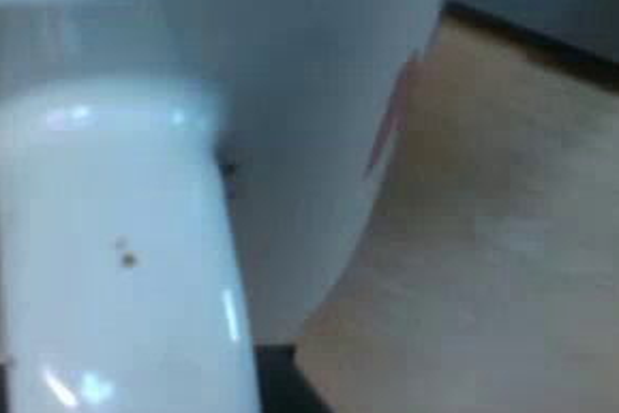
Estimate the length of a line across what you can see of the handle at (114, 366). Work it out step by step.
Actual span: about 1.6 cm
Edge pixels: (10, 378), (251, 352)
Span in the image = sqrt((251 - 10)^2 + (378 - 352)^2) = 242 px
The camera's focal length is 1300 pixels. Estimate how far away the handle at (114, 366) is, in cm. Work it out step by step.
Depth = focal length * actual span / span in the image = 1300 * 1.6 / 242 = 8.6 cm
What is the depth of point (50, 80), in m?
0.090
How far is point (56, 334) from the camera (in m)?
0.082
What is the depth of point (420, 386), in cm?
27.8
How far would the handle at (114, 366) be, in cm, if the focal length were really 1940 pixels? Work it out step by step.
Depth = focal length * actual span / span in the image = 1940 * 1.6 / 242 = 12.8 cm
